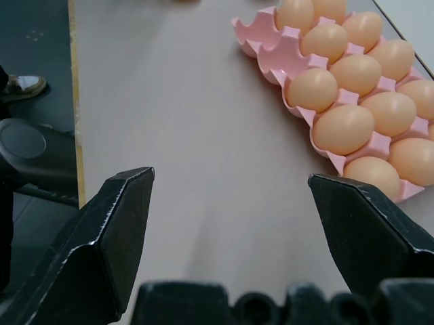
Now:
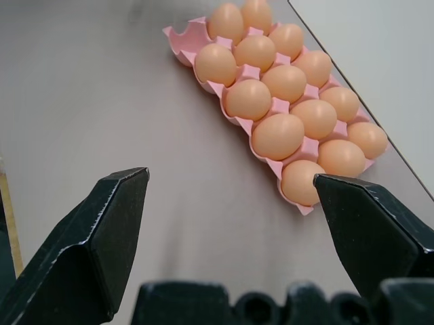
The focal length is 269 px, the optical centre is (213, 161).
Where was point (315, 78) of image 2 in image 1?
[393, 70]
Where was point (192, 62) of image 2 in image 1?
[257, 51]
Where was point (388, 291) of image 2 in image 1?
on the gripper
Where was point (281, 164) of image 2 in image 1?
[344, 158]
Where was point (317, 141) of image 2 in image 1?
[389, 138]
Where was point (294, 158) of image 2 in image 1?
[360, 153]
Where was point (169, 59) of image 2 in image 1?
[235, 50]
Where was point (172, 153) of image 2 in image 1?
[229, 140]
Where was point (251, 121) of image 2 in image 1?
[313, 112]
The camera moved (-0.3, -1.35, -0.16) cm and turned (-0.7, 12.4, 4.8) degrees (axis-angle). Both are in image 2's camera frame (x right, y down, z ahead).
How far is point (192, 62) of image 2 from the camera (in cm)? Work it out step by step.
Same point in image 1: (257, 51)
Lens distortion: small
Without the rotation = (257, 51) rotated by (0.7, -12.4, -4.8) degrees = (189, 47)
Parallax in y = 47 - 62 = -15 px
Pixels from centre = 47 - 161 = -114 px
Depth = (focal length * move down - pixels from centre * move ahead) / parallax = (269 * (-1.35) - (-114) * (-0.16)) / (-15) = (-363.15 - 18.24) / (-15) = -381.39 / (-15) = 25.4 cm
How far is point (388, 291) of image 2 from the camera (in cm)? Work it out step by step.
Same point in image 1: it moves with the camera, so can't triangulate
Estimated depth: about 5.0 cm
